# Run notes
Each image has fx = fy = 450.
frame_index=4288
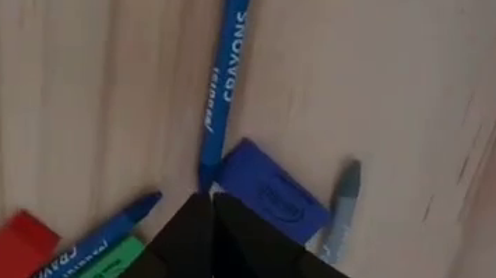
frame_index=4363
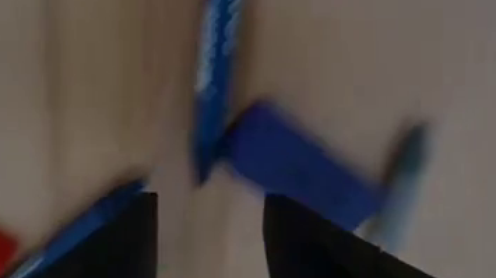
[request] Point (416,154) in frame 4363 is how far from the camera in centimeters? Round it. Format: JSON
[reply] {"value_cm": 14}
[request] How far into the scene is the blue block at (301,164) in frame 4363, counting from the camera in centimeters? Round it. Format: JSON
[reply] {"value_cm": 13}
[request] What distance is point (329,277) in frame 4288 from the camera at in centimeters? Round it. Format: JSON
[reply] {"value_cm": 7}
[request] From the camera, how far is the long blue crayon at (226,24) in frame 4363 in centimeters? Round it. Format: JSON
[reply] {"value_cm": 11}
